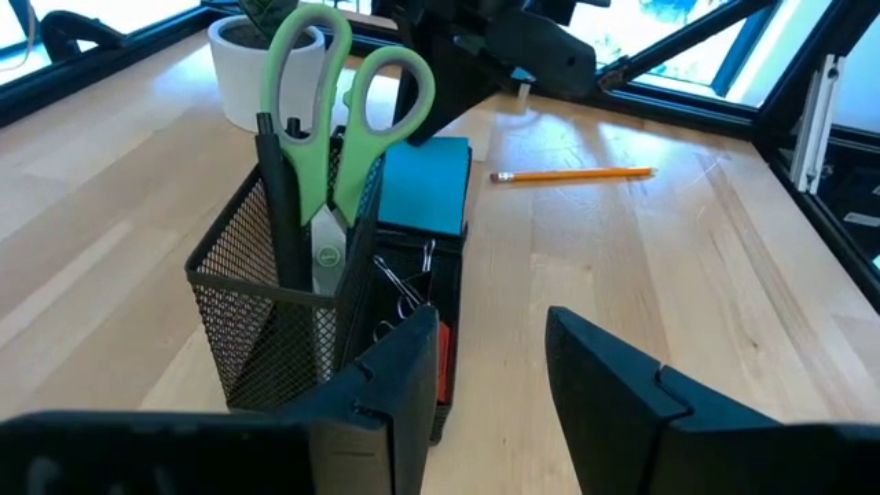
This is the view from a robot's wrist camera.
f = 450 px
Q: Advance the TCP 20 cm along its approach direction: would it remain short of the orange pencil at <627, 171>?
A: Yep
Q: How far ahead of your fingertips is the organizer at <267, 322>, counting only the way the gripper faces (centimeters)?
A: 5.5
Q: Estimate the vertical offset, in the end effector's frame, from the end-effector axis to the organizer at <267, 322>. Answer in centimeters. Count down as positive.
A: 2.9
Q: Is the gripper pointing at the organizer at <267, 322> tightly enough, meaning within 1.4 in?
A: Nope
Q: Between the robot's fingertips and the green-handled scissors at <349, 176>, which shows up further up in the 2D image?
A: The green-handled scissors at <349, 176>
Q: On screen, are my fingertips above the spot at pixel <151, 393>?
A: Yep
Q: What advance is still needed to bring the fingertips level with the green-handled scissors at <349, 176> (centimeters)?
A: 10.3
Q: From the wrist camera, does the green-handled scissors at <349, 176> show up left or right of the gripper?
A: left
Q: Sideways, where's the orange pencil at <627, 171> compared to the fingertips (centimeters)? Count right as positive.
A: 17.8
